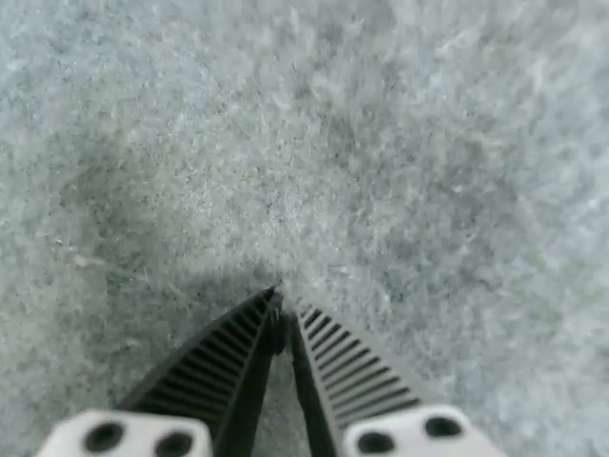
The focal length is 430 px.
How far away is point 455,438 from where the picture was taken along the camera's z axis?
0.070 meters

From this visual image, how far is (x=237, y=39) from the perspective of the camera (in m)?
0.142

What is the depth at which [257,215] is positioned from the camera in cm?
13.9

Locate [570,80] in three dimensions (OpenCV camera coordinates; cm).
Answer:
(7.3, -4.1, 11.8)

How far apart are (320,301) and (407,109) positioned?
0.064 metres

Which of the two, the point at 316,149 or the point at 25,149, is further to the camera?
the point at 25,149

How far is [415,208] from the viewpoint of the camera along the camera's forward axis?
5.03 inches

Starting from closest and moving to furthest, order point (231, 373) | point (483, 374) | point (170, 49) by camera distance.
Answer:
point (231, 373) → point (483, 374) → point (170, 49)

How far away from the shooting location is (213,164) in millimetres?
143

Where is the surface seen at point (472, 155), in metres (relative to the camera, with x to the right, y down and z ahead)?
(0.048, -0.021, 0.124)

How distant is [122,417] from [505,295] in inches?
3.98

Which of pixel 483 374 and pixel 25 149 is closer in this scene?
pixel 483 374

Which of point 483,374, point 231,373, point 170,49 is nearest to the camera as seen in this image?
point 231,373

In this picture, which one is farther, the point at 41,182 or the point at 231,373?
the point at 41,182

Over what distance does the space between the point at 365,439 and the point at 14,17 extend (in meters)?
0.194

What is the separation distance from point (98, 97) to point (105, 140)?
16mm

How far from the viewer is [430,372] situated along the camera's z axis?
0.413ft

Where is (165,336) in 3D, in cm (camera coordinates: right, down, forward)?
(-4.7, 3.7, 14.6)

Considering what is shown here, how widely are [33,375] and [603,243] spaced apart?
0.193 meters

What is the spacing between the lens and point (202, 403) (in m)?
0.083

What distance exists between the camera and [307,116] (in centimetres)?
13.6

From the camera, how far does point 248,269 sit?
0.139m

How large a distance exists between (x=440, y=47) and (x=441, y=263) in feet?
0.208
